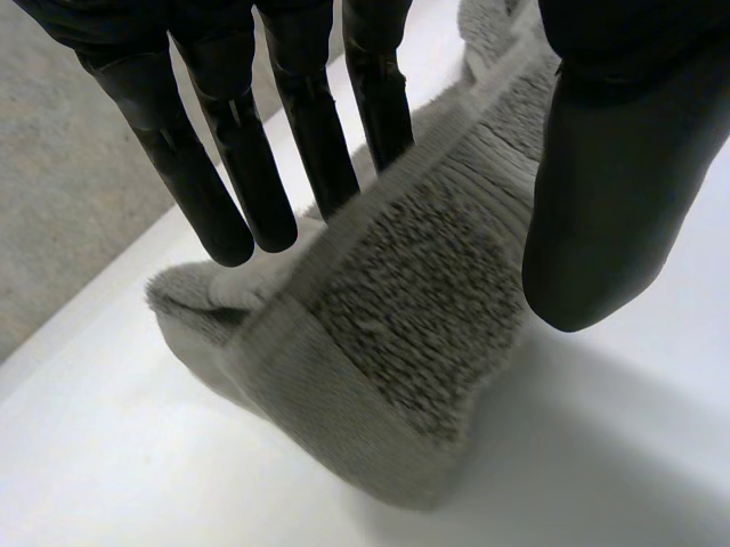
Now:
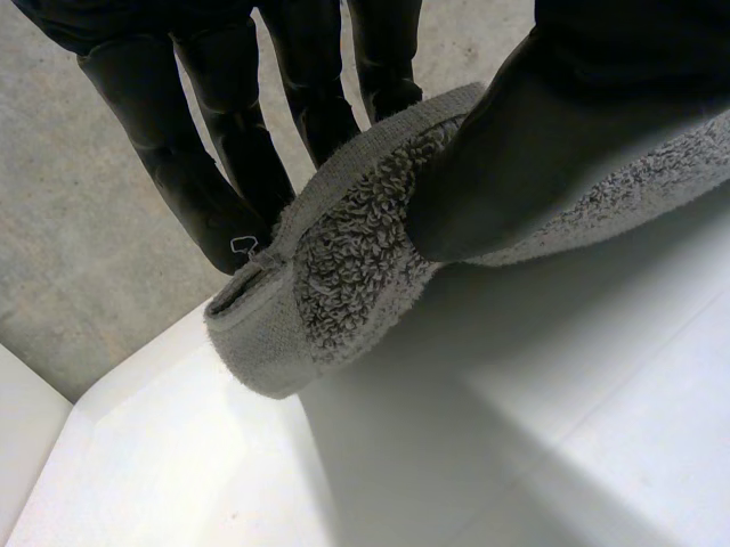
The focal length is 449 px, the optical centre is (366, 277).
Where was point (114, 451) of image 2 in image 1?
[25, 427]
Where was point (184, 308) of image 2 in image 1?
[89, 273]
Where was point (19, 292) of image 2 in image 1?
out of view
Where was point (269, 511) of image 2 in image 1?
[180, 448]
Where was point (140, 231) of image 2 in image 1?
[19, 195]
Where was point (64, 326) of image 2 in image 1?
out of view
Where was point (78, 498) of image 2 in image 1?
out of view
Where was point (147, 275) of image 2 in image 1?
[38, 242]
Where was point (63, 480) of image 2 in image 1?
out of view
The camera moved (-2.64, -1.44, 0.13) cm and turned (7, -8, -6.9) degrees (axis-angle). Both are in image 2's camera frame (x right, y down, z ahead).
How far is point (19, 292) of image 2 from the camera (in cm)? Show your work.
Same point in image 1: out of view, so can't triangulate
Estimated depth ≈ 56.6 cm
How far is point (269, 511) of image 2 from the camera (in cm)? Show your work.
Same point in image 1: (180, 448)
Lens distortion: small
Without the rotation = (180, 448) rotated by (-7, 8, 6.9) degrees = (220, 483)
Disparity in x = 220 - 269 = -49 px
Pixels from centre = 220 - 366 = -146 px
Depth = (focal length · move right - pixels from centre · move ahead) / disparity = (449 · (-2.64) - (-146) · 0.13) / (-49) = (-1185.36 - (-18.98)) / (-49) = -1166.38 / (-49) = 23.8 cm
